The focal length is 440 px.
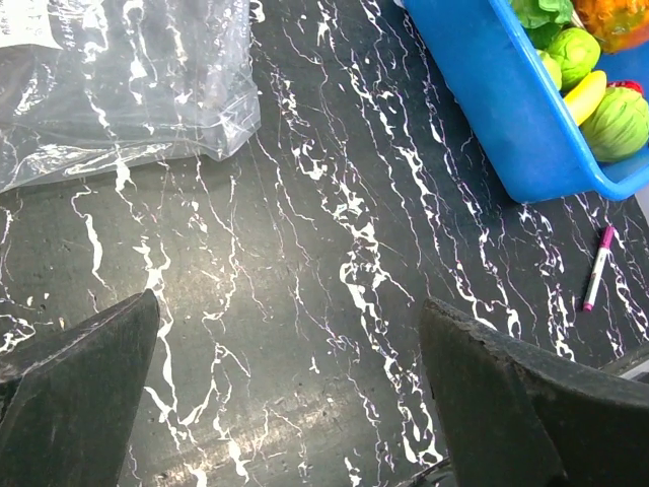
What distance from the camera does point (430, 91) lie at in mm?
568

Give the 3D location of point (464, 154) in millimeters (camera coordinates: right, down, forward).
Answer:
(175, -112, 565)

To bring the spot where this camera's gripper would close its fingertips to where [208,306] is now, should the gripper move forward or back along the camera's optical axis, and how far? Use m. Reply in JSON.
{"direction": "forward", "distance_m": 0.230}

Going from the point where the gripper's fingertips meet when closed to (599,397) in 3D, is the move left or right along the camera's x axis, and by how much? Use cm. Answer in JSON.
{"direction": "right", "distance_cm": 5.3}

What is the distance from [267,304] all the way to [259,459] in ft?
0.431

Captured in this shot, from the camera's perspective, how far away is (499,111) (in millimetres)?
525

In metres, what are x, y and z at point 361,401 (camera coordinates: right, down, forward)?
(0.035, 0.150, 0.419)

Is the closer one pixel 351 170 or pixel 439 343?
pixel 439 343

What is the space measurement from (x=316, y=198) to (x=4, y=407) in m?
0.397

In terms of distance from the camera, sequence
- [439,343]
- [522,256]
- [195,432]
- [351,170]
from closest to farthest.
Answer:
[439,343]
[195,432]
[351,170]
[522,256]

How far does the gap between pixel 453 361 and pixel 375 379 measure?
33.2 cm

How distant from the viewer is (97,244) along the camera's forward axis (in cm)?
35.1

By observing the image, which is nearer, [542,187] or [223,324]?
[223,324]

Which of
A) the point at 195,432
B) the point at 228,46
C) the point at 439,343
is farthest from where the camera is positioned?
the point at 228,46

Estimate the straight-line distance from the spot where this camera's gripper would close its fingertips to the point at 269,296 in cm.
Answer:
26.2

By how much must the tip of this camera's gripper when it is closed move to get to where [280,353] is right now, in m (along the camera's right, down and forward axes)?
(-0.027, 0.080, 0.248)

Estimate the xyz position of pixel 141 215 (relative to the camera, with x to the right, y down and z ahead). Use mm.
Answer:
(-160, -25, 373)

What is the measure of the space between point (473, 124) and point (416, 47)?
0.124m

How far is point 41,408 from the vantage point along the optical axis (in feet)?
0.255

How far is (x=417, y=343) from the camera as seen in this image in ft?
1.519

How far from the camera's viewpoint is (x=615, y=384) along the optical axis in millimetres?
77

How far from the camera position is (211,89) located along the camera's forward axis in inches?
15.67

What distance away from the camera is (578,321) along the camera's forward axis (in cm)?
57.7

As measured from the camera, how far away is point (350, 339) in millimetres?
431

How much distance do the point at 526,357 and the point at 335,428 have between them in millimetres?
344

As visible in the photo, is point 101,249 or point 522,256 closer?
point 101,249

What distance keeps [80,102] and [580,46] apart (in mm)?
557
